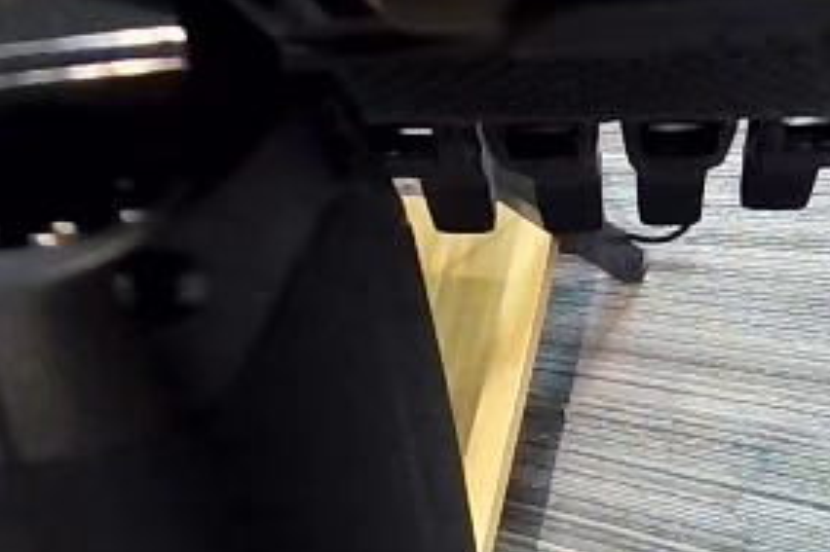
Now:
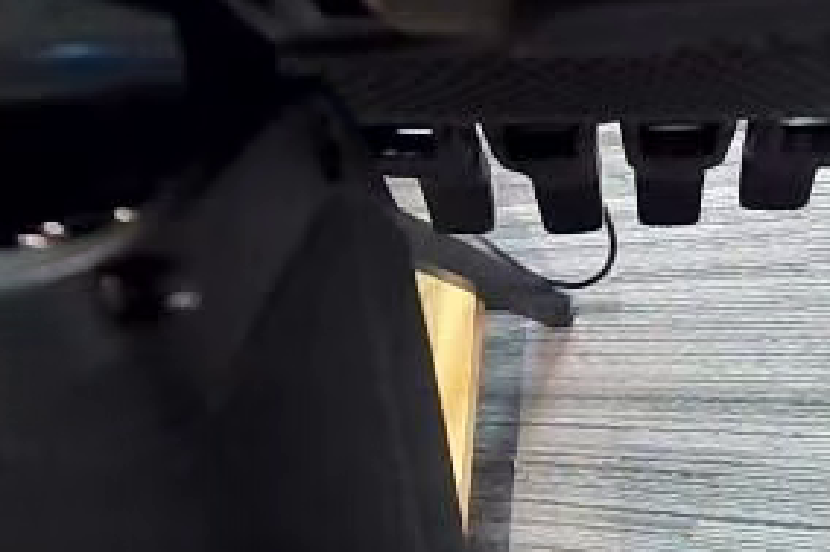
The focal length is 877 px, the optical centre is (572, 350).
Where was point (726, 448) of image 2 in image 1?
[783, 424]
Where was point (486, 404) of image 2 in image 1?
[545, 350]
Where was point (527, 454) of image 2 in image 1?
[579, 405]
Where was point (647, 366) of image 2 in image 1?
[712, 331]
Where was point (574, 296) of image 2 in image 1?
[648, 251]
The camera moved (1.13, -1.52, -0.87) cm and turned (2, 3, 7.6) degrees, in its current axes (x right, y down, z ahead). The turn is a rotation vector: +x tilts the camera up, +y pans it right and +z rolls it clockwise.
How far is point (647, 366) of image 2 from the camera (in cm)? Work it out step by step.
Match in image 1: (712, 331)
Lens distortion: small
With the camera's turn undone = (712, 331) rotated by (-2, -3, -7.6) degrees = (664, 346)
Disparity in y = 346 − 366 = -20 px
Pixels from centre = 346 − 350 = -4 px
Depth = (focal length × move down − pixels from centre × move ahead) ÷ disparity = (877 × (-1.52) − (-4) × (-0.87)) ÷ (-20) = (-1333.04 − 3.48) ÷ (-20) = -1336.52 ÷ (-20) = 66.8 cm
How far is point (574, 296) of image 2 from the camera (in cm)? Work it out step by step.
Match in image 1: (648, 251)
Lens distortion: small
With the camera's turn undone = (648, 251) rotated by (-2, -3, -7.6) degrees = (590, 276)
Disparity in y = 276 − 296 = -20 px
Pixels from centre = 276 − 350 = -74 px
Depth = (focal length × move down − pixels from centre × move ahead) ÷ disparity = (877 × (-1.52) − (-74) × (-0.87)) ÷ (-20) = (-1333.04 − 64.38) ÷ (-20) = -1397.42 ÷ (-20) = 69.9 cm
